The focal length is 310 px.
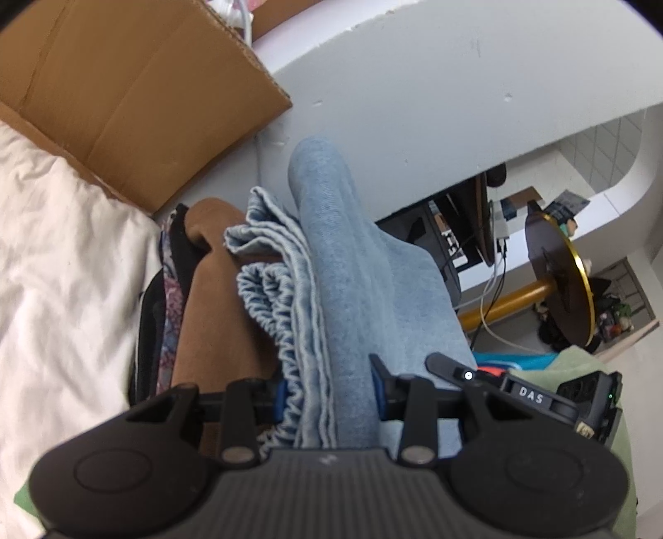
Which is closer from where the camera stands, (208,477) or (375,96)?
(208,477)

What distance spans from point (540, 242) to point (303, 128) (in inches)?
41.18

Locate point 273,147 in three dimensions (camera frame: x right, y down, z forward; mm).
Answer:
(-52, -141, 271)

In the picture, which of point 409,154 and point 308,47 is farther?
point 409,154

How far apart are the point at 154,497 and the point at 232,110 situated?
0.239 meters

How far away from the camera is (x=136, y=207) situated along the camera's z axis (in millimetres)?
268

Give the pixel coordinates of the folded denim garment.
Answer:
(352, 290)

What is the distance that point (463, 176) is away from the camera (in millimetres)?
334

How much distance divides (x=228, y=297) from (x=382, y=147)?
0.748 ft

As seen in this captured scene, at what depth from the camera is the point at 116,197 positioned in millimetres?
247

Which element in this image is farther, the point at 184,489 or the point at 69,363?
the point at 69,363

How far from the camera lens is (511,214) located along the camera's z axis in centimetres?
244.6

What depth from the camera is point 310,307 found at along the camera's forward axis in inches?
5.25

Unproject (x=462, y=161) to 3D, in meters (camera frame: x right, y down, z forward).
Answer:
(0.158, -0.154, 0.313)

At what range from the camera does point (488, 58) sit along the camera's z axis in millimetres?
200

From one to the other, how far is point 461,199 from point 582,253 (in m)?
1.595

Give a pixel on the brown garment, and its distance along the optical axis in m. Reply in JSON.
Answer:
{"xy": [216, 315], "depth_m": 0.156}

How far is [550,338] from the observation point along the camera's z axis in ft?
6.261

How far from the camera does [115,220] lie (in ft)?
0.752
